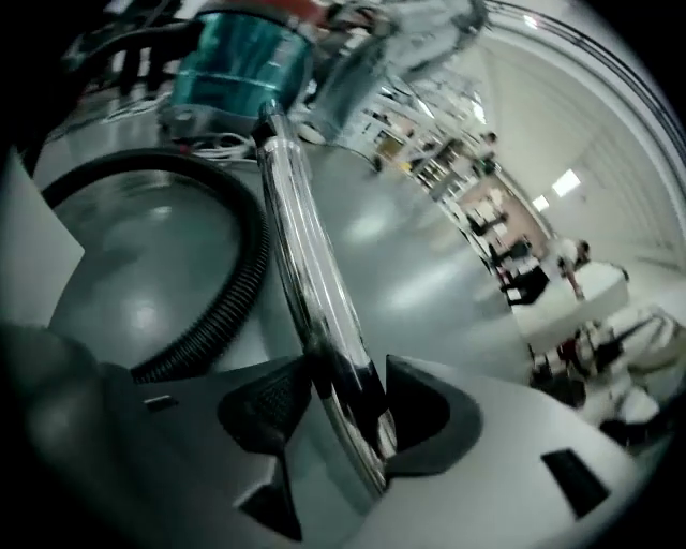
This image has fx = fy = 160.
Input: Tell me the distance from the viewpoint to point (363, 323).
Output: About 24.8 centimetres
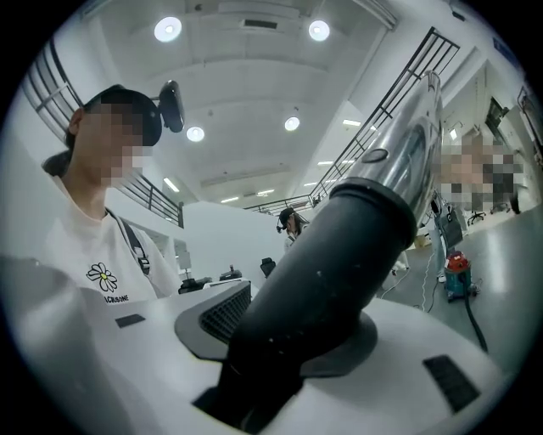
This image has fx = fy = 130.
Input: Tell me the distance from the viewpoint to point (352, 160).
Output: About 412.3 centimetres
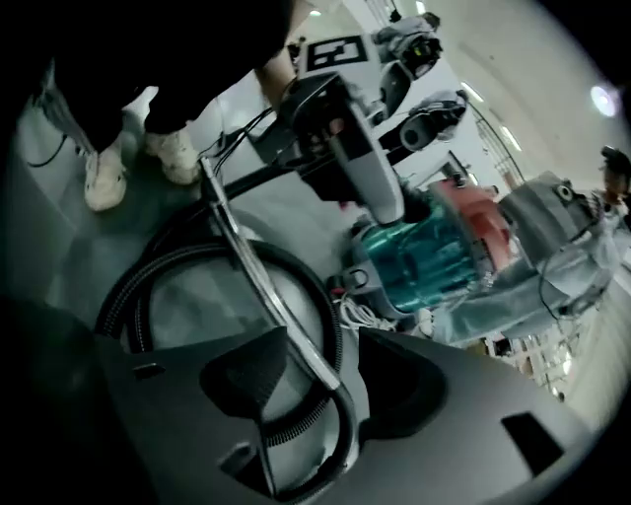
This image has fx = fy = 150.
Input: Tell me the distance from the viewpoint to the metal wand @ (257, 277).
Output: About 23.4 centimetres
